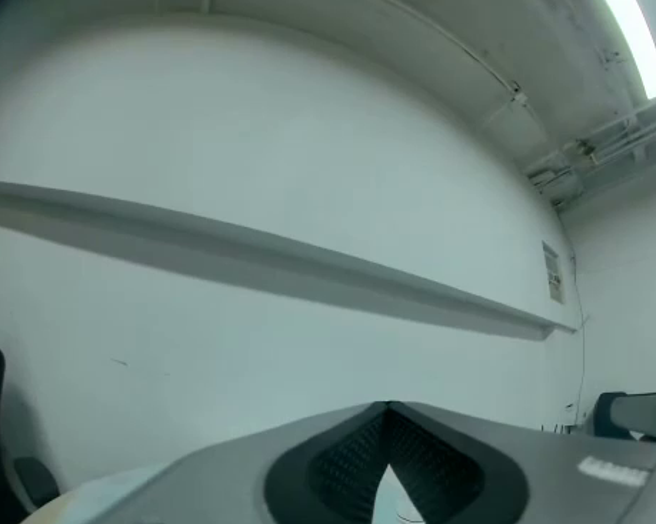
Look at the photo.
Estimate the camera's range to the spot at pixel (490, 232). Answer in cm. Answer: about 108.8 centimeters
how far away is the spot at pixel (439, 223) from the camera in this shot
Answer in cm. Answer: about 96.0 centimeters
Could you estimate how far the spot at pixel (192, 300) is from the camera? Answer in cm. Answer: about 73.6 centimeters
